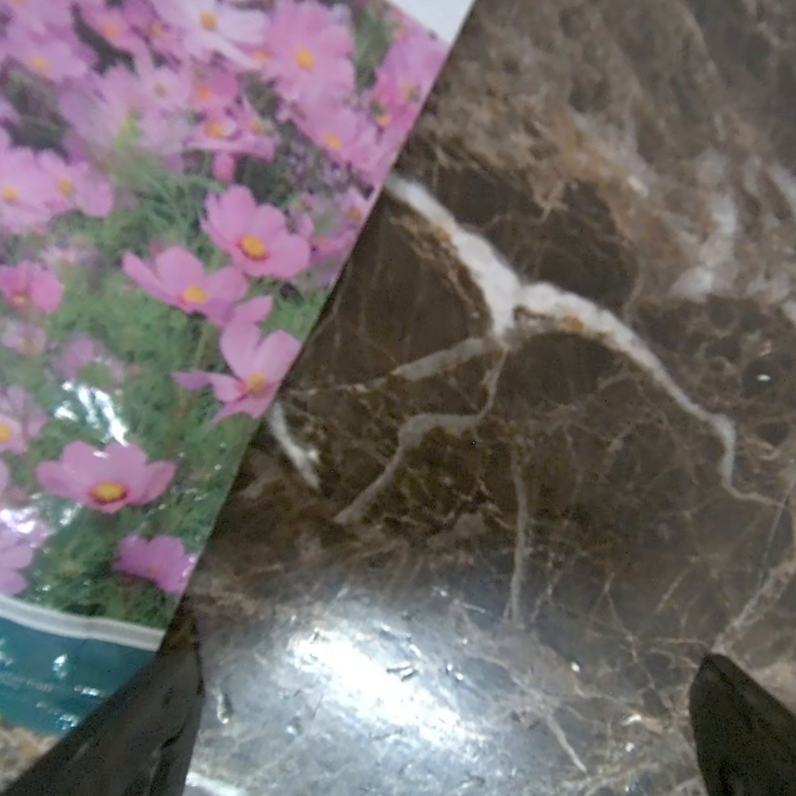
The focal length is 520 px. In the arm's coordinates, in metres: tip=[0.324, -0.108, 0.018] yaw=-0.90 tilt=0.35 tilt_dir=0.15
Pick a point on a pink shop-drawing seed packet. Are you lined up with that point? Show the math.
Pink shop-drawing seed packet: pixel (52, 149)
Going straight down, the gripper lands at: (429, 653)
Offset right in the image: about -0.055 m
Offset up in the image: about 0.086 m
Image right, in the arm's axes = (cos(yaw), sin(yaw)) = (cos(-0.90), sin(-0.90)) = (0.622, -0.783)
Image up, in the arm's axes = (-sin(yaw), cos(yaw)) = (0.783, 0.622)
Move = offset right * image right + offset up * image up = -0.055 * (0.622, -0.783) + 0.086 * (0.783, 0.622) = (0.033, 0.097) m
Target = tip + move = (0.324, -0.108) + (0.033, 0.097) = (0.357, -0.011) m
Length of the move = sqrt(0.033^2 + 0.097^2) = 0.102 m
Lined up (within 0.02 m)? 0.102 >= 0.02, so no
